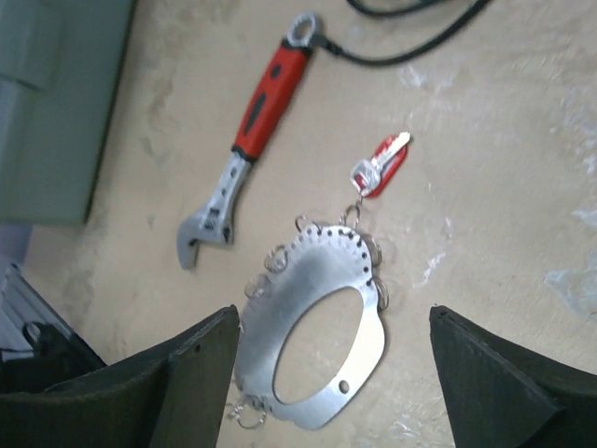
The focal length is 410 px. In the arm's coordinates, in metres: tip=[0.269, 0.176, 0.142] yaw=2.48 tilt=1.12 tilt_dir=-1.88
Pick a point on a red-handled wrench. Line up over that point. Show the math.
Red-handled wrench: at (207, 226)
Where the gripper would land: (454, 303)
Gap right in the image: about -0.223 m
Gap up in the image: about 0.072 m
Image right, in the arm's axes = (cos(yaw), sin(yaw)) = (cos(2.48), sin(2.48)) = (-0.789, 0.614)
Image up, in the arm's axes = (-sin(yaw), cos(yaw)) = (-0.614, -0.789)
Move = gap right * image right + gap up * image up = -0.223 * (-0.789, 0.614) + 0.072 * (-0.614, -0.789) = (0.132, -0.194) m
Target = tip + move = (0.269, 0.176) + (0.132, -0.194) = (0.401, -0.018) m
Length of the move = sqrt(0.132^2 + (-0.194)^2) = 0.235 m
Already lined up (within 0.02 m)? 0.235 >= 0.02, so no
